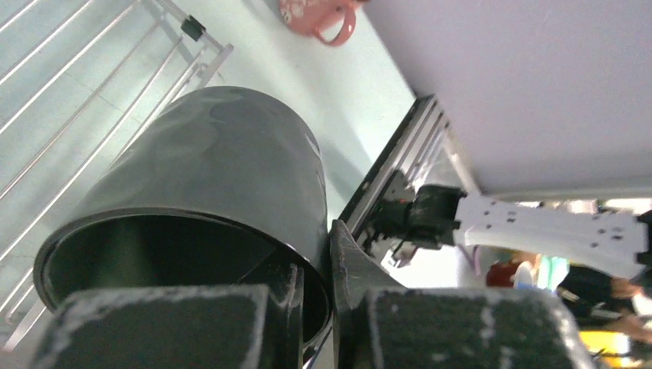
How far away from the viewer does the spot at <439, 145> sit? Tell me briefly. 71.2 cm from the camera.
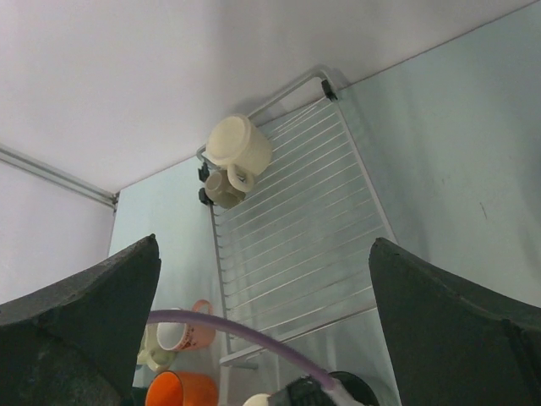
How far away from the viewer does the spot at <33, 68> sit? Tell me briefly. 65.8 cm from the camera.
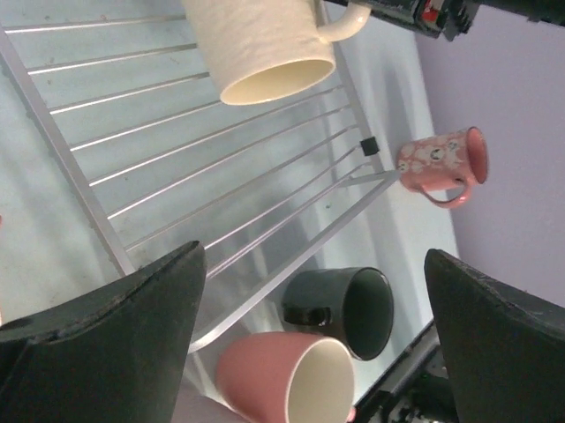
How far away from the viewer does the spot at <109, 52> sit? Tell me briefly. 31.0 cm from the camera.
